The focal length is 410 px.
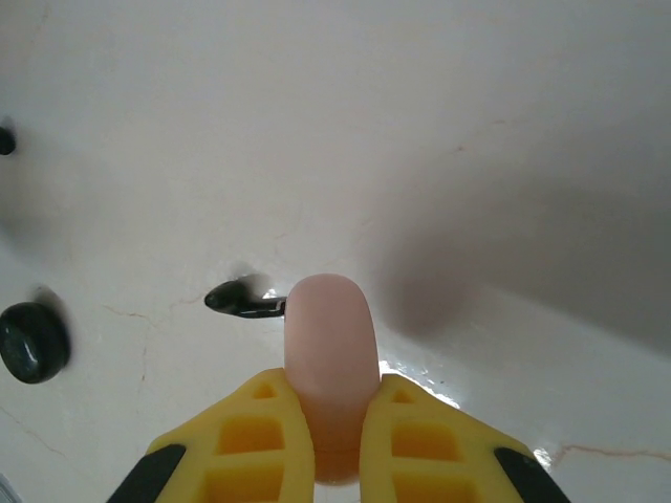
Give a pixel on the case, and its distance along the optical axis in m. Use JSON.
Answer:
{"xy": [329, 335], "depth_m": 0.085}

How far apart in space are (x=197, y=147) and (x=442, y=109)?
100mm

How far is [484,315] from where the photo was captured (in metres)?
0.123

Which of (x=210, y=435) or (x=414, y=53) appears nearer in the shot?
(x=210, y=435)

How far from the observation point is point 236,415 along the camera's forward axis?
7.2 centimetres

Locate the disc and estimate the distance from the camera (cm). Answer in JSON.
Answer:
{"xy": [31, 342], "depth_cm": 22.9}

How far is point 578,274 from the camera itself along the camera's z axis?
10.9 cm

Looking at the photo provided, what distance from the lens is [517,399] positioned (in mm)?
122

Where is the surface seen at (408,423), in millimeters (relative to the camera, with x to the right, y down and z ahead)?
(13, 29, 70)

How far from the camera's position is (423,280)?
0.131m

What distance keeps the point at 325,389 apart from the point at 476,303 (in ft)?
0.207

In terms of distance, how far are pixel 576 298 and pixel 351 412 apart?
73 millimetres

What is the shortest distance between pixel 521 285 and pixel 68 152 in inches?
8.74

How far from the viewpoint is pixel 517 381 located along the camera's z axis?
12.2 cm

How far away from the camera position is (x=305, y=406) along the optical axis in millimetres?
78

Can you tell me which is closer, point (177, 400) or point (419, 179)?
point (419, 179)

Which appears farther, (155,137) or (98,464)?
(98,464)

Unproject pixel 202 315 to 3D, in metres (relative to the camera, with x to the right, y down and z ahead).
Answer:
(-0.058, 0.029, 0.183)

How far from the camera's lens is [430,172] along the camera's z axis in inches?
4.87
